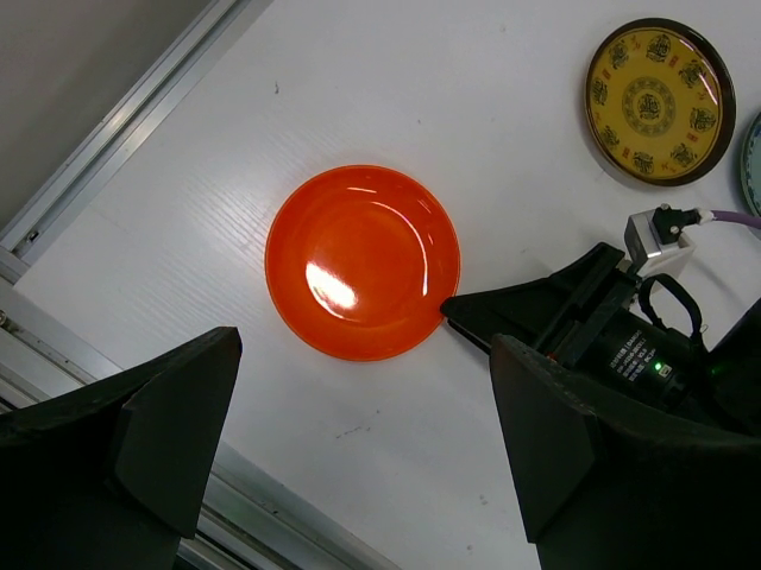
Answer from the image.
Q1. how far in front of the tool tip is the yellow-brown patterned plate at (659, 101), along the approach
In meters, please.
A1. Around 0.321 m forward.

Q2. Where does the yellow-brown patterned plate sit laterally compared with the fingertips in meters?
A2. 0.258 m to the right, approximately.

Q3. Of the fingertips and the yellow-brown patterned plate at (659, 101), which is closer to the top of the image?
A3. The yellow-brown patterned plate at (659, 101) is nearer the top of the image than the fingertips.

